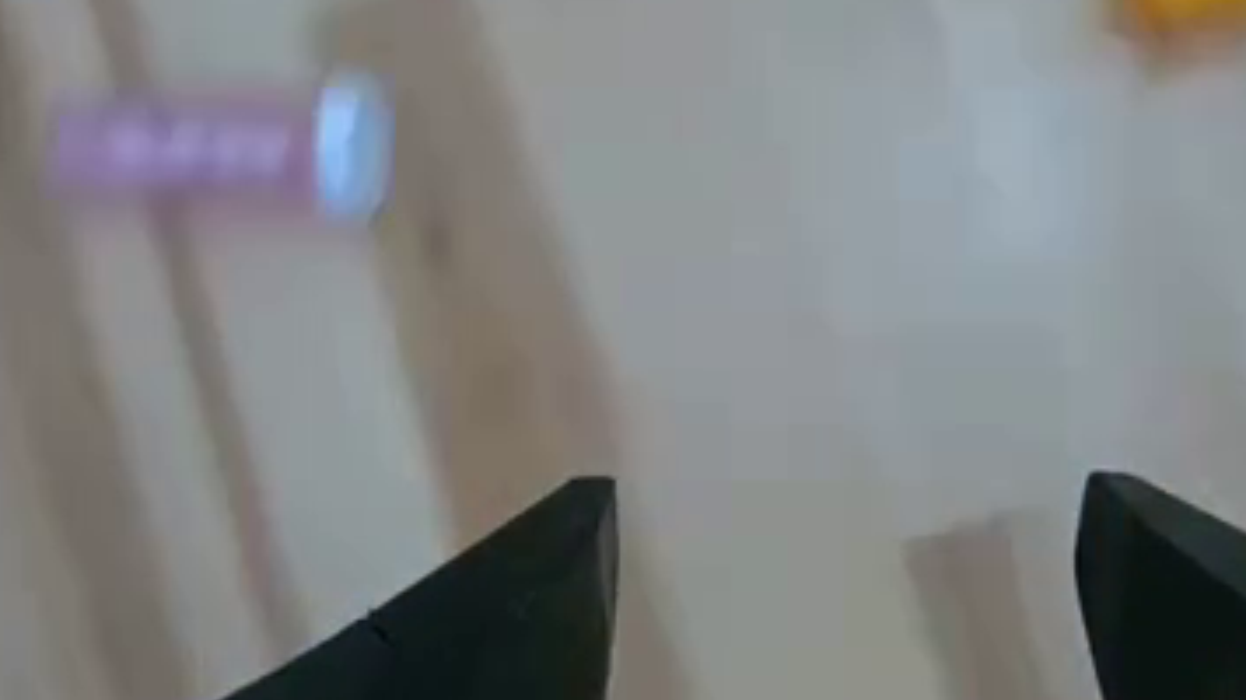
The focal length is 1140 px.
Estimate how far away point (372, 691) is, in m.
0.064
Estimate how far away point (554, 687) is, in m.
0.081
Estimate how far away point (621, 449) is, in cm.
24.3
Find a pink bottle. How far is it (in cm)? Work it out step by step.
Pixel: (218, 152)
Opposite edges: (50, 147), (393, 147)
Apparent size = 393 - 50 = 343 px
Actual size ≈ 7.0 cm
Depth = focal length × actual size / apparent size = 1140 × 7.0 / 343 = 23.3 cm
